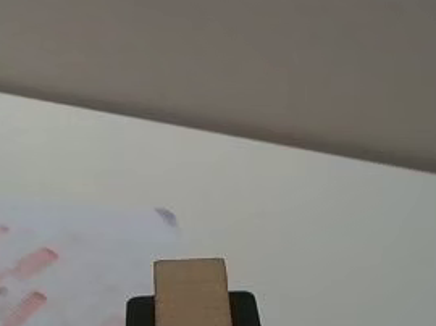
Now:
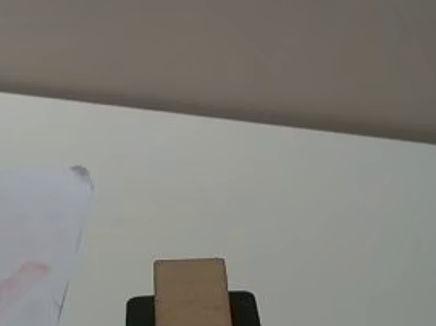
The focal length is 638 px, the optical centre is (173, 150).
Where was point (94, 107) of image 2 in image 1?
[180, 141]
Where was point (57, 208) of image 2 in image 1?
[141, 256]
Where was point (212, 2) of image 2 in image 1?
[318, 44]
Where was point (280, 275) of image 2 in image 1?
out of view
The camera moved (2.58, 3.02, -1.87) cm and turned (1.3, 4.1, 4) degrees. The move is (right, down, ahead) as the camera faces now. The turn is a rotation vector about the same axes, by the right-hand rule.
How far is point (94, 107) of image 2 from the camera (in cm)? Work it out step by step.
Match in image 1: (180, 141)
Lens distortion: small
With the camera's turn undone = (180, 141) rotated by (-1.3, -4.1, -4) degrees = (134, 157)
Parallax in y = 157 − 107 = 50 px
Pixels from centre = 157 − 150 = 7 px
Depth = (focal length × move down − pixels from centre × move ahead) ÷ parallax = (638 × 3.02 − 7 × (-1.87)) ÷ 50 = (1926.76 − (-13.09)) ÷ 50 = 1939.85 ÷ 50 = 38.8 cm
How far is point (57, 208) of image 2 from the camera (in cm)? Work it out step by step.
Match in image 1: (141, 256)
Lens distortion: small
With the camera's turn undone = (141, 256) rotated by (-1.3, -4.1, -4) degrees = (103, 275)
Parallax in y = 275 − 208 = 67 px
Pixels from centre = 275 − 150 = 125 px
Depth = (focal length × move down − pixels from centre × move ahead) ÷ parallax = (638 × 3.02 − 125 × (-1.87)) ÷ 67 = (1926.76 − (-233.75)) ÷ 67 = 2160.51 ÷ 67 = 32.2 cm
